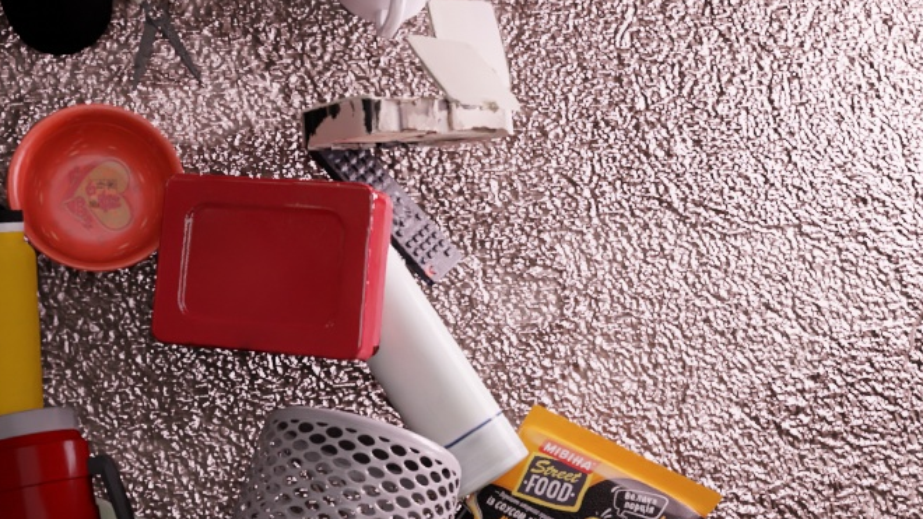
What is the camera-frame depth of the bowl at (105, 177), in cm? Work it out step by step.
Opposite edges: (8, 171), (182, 171)
Physical size parallel to the image plane: about 13.0 cm
Size in pixels = 182 - 8 = 174 px
Focal length: about 1280 px
Distance = focal length * physical size / size in pixels = 1280 * 13.0 / 174 = 95.6 cm
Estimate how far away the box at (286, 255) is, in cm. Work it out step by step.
Opposite edges: (156, 266), (386, 266)
Physical size parallel to the image plane: about 16.3 cm
Size in pixels = 386 - 156 = 230 px
Distance = focal length * physical size / size in pixels = 1280 * 16.3 / 230 = 90.7 cm
